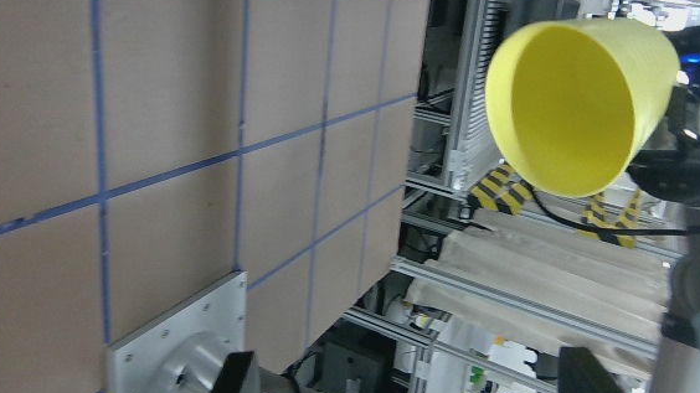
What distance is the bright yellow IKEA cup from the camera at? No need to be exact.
356 millimetres.
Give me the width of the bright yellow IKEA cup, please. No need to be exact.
106 millimetres.
